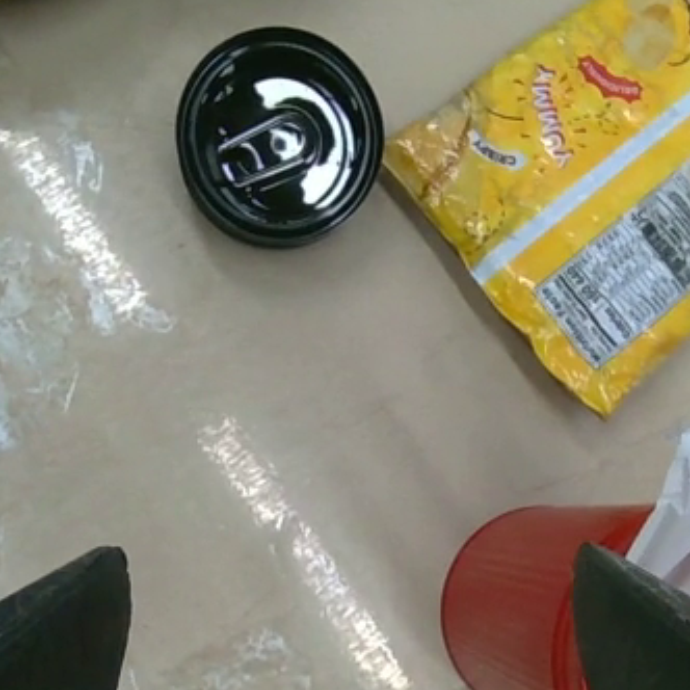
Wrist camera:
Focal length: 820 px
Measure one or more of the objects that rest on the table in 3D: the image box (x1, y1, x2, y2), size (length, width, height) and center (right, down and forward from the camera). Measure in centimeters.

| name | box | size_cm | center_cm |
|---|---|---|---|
| black can | [177, 27, 384, 247] | [8.8, 8.8, 5.4] | [-3.1, -8.6, 39.3] |

